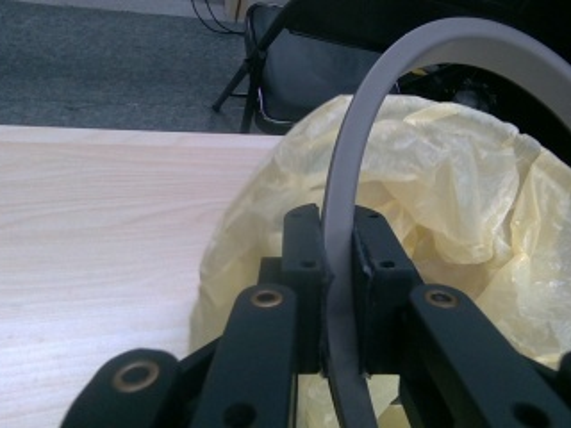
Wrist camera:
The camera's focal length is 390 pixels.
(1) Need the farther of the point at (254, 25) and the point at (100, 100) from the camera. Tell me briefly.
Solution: Probably the point at (100, 100).
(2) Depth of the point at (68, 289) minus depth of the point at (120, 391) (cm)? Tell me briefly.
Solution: About 28.8 centimetres.
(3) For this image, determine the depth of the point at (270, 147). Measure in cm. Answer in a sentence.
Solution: That's 47.8 centimetres.
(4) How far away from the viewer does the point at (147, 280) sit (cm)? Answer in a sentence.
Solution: I'd say 36.4 centimetres.
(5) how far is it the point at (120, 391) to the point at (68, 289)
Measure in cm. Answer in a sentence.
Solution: It's about 33.6 centimetres.
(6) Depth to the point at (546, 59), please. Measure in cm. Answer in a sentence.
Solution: I'd estimate 16.3 centimetres.
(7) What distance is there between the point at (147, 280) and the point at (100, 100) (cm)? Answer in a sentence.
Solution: I'd say 101.6 centimetres.
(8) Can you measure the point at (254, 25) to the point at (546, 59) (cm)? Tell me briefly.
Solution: Straight line: 86.7 centimetres.
